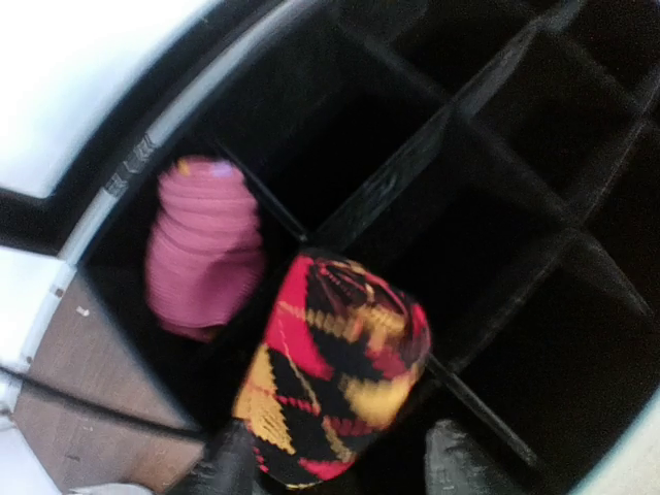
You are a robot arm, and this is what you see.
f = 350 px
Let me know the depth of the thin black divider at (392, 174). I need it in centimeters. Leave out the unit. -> 14.7
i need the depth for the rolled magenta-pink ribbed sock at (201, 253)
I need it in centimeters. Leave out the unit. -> 14.3
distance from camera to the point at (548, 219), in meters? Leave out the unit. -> 0.135
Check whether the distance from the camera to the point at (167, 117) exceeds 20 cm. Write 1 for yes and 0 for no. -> 0
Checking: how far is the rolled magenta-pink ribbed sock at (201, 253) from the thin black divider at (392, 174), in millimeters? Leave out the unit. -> 90
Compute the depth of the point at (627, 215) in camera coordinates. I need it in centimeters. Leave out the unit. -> 13.6
